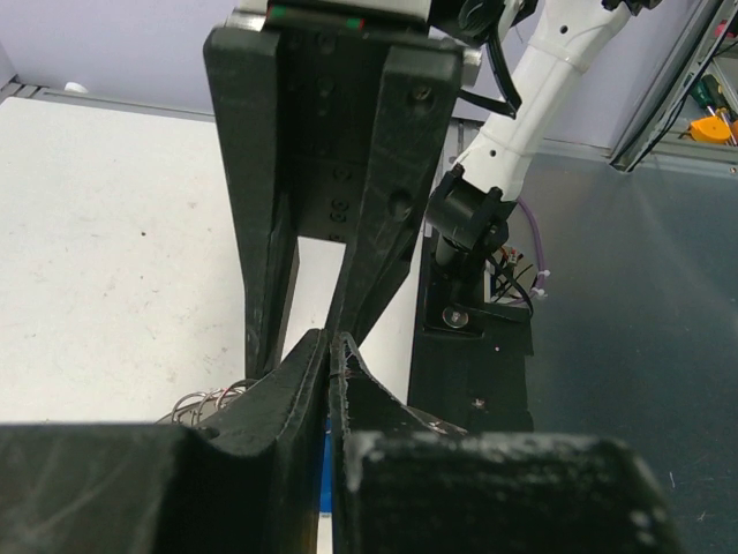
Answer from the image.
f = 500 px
How long would a straight line from the dark mat near <669, 346> to the spot at pixel <91, 102> be?
36.7 inches

camera to the spot at pixel <505, 284> distance pls
24.7 inches

Which is at less depth: the spot at pixel <656, 244> or the dark mat near <669, 346>?
The dark mat near <669, 346>

